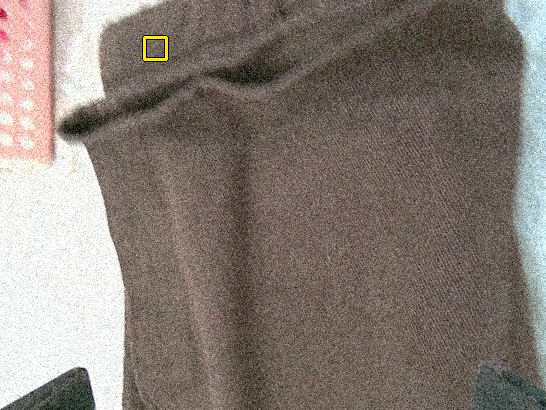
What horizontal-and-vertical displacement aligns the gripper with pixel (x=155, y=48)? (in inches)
2.7 in to the left / 2.9 in up
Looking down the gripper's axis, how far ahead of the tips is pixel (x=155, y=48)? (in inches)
6.8 in
